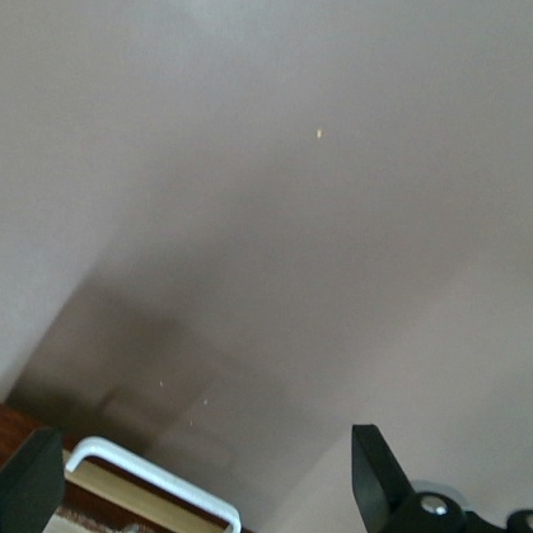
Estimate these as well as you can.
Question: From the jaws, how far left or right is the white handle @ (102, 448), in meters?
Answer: left by 0.098 meters

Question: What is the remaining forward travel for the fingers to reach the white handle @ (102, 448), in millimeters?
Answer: 221 millimeters

